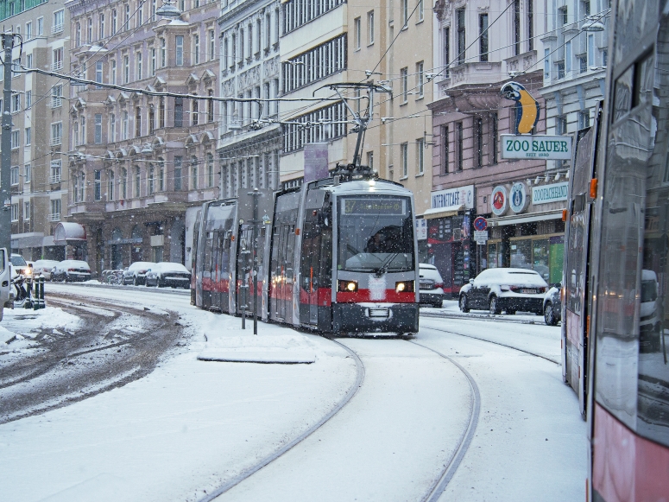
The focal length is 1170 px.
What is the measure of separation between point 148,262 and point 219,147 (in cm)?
754

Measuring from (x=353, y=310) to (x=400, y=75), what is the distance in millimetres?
26974

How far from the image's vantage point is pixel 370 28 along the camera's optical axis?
50119mm

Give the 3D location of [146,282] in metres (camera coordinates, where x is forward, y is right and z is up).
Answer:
(61.67, -9.87, -1.68)

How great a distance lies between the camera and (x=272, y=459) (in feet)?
26.3

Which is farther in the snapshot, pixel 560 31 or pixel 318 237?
pixel 560 31

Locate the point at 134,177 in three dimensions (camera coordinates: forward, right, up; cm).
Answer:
(7393, -1259, 461)

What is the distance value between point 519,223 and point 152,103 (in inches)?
1507

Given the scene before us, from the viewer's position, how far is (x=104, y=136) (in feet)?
257

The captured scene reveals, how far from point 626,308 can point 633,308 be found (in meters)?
0.11

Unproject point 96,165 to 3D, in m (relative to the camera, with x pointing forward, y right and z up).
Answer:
(78.32, -15.87, 5.69)

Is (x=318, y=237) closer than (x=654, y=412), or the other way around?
(x=654, y=412)

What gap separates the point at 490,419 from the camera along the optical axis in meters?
10.2

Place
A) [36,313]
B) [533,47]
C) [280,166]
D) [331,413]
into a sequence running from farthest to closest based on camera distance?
[280,166], [533,47], [36,313], [331,413]

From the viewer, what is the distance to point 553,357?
17.1 meters

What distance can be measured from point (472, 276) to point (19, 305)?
619 inches

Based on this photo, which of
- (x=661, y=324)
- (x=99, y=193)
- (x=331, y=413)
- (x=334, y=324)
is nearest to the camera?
(x=661, y=324)

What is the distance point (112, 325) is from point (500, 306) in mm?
10886

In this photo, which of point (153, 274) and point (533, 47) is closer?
point (533, 47)

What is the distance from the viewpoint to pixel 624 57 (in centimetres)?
414

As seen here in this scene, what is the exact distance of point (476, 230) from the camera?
3742cm

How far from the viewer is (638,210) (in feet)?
12.4

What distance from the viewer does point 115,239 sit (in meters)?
77.1
